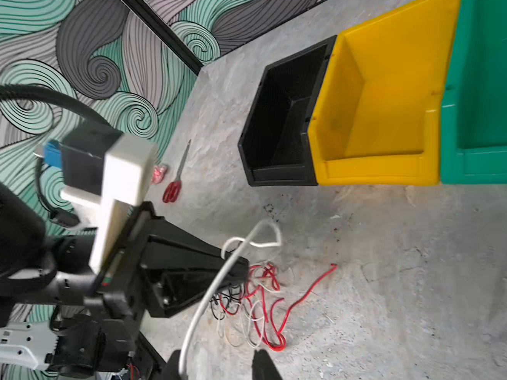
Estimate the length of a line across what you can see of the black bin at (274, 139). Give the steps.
Real span ≈ 18.5 cm
Edge pixels: (275, 185), (291, 55)
Span in pixels = √((291 − 275)² + (185 − 55)²) = 131 px
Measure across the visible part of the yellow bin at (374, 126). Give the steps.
Real span ≈ 18.2 cm
Edge pixels: (370, 183), (390, 12)
Span in pixels = √((390 − 370)² + (183 − 12)²) = 172 px
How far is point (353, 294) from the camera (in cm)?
28.2
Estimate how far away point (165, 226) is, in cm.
20.4
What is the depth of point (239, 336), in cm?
36.1
